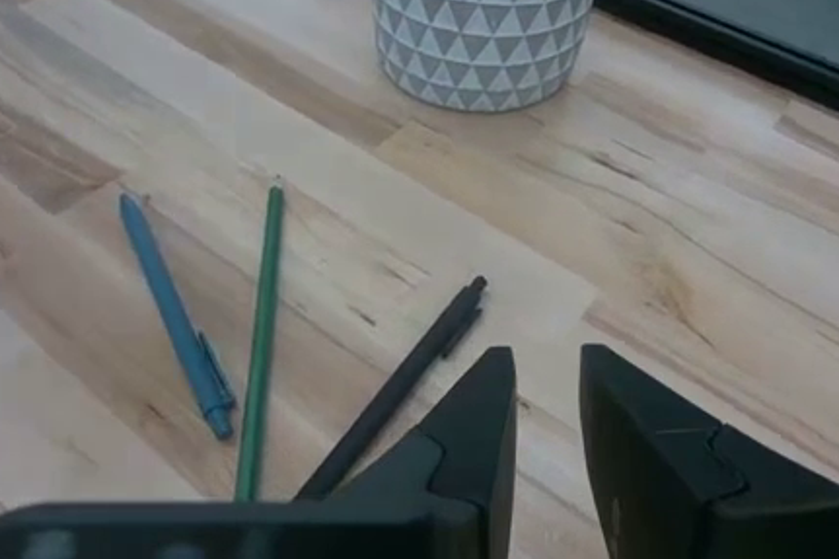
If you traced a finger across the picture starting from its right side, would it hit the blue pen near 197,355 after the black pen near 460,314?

Yes

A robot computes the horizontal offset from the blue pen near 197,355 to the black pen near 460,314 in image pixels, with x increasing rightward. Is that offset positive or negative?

Positive

